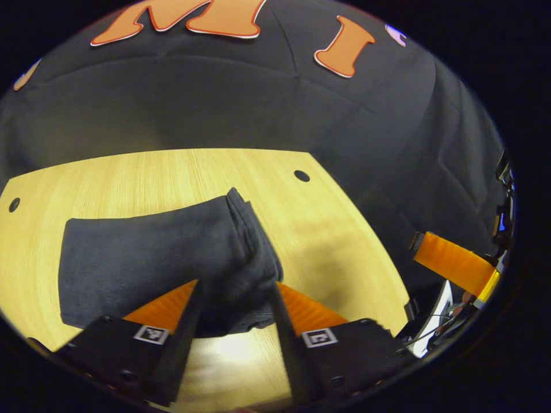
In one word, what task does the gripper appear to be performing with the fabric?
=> Folding
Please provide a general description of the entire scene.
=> A gripper with two orange-tipped fingers is positioned over a dark piece of fabric on a light wooden surface. A black cloth backdrop bearing large orange letters hangs behind it. An orange and black object and some cables are visible at the right side of the view.
Tell me how far it is between the surface at <315, 206> and the table @ <101, 178>. Answer in millimeters.
=> ~532 millimeters
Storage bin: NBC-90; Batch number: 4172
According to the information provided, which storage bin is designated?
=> The designated storage bin is NBC-90.
Okay, the surface at <306, 308> versus the table @ <101, 178>: which one's closer to the camera?
=> Closer: the surface at <306, 308>
closer to camera: the surface at <309, 81> or the surface at <342, 152>?
=> Should be the surface at <309, 81>.
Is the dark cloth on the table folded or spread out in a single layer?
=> The dark cloth appears to be folded.
